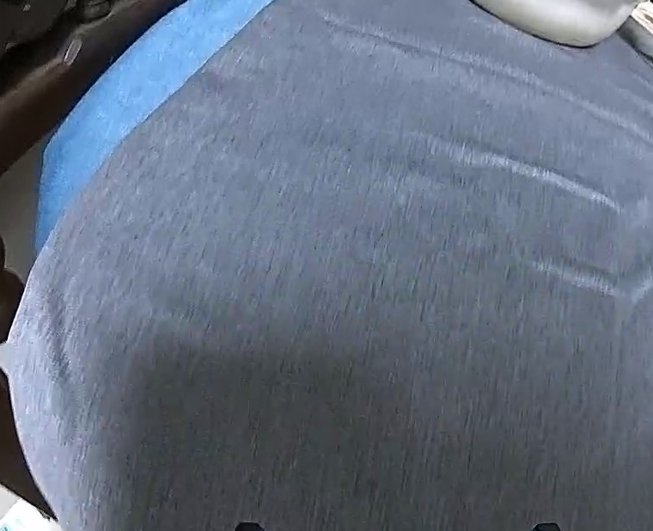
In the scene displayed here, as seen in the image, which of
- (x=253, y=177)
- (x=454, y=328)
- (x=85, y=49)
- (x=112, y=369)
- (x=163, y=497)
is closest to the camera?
(x=163, y=497)

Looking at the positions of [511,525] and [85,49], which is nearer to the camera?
[511,525]

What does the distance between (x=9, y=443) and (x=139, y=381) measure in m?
0.230

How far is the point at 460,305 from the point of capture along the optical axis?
20.2 cm

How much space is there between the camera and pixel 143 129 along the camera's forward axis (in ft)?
0.788

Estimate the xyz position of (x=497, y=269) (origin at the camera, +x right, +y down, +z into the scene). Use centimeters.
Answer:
(7.2, 0.0, 21.7)

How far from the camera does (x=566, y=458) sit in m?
0.166

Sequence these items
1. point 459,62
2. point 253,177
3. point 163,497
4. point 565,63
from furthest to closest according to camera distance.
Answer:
point 565,63
point 459,62
point 253,177
point 163,497

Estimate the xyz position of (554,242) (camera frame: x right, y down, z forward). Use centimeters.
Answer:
(10.7, -1.4, 23.5)

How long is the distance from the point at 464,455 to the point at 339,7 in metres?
0.328

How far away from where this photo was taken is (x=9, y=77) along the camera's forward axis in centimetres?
23.3

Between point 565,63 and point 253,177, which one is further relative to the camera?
point 565,63

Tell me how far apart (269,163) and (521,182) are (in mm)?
126

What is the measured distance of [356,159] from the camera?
0.248 meters

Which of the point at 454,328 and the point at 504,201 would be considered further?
the point at 504,201

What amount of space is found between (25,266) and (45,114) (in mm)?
96

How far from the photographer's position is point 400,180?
24.3 centimetres

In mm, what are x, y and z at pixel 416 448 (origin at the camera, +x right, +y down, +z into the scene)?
(29, 59, 163)

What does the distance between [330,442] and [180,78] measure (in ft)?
0.702

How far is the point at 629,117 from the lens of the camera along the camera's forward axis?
34.4 centimetres

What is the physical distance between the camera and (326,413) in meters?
0.167

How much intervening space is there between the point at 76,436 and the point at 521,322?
0.171 meters

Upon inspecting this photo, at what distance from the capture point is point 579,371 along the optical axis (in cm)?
19.1
